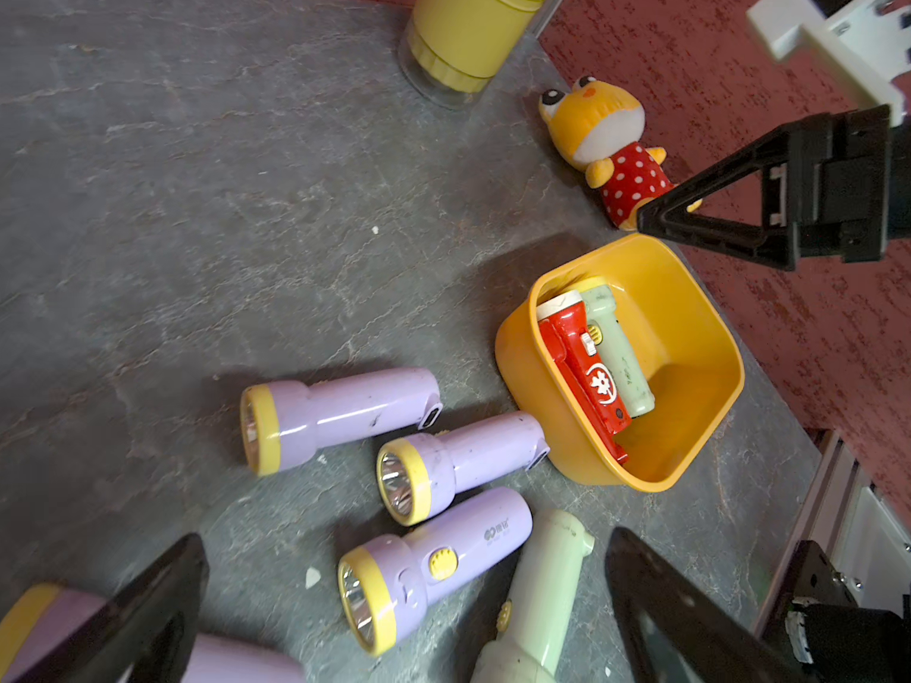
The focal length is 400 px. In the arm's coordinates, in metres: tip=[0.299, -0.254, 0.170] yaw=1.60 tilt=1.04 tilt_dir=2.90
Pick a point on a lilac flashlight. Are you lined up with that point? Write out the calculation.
Lilac flashlight: at (433, 563)
Going straight down, the gripper lands at: (288, 557)
Error right in the image ~ 0.069 m
Error up in the image ~ -0.003 m
Image right, in the arm's axes = (cos(yaw), sin(yaw)) = (cos(1.60), sin(1.60)) = (-0.029, 1.000)
Image up, in the arm's axes = (-sin(yaw), cos(yaw)) = (-1.000, -0.029)
Move = error right * image right + error up * image up = 0.069 * (-0.029, 1.000) + (-0.003) * (-1.000, -0.029) = (0.001, 0.069) m
Target = tip + move = (0.299, -0.254) + (0.001, 0.069) = (0.300, -0.185) m
Length of the move = sqrt(0.001**2 + 0.069**2) = 0.069 m
Lined up (within 0.02 m)? 0.069 >= 0.02, so no
